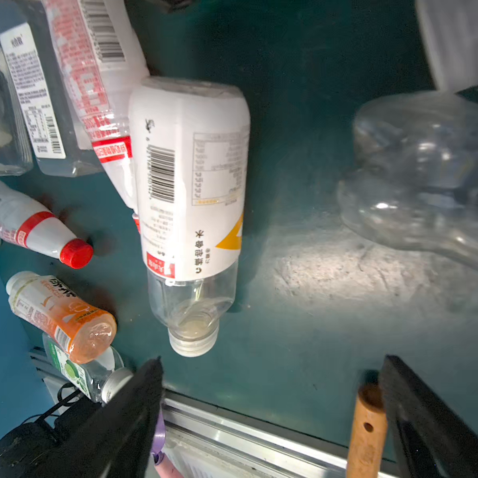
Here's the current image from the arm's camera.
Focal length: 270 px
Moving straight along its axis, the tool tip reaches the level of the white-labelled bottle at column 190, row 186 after 7.4 centimeters.
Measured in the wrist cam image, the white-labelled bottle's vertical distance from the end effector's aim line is 3.9 centimeters up.
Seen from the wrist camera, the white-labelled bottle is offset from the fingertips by 3.7 centimeters left.
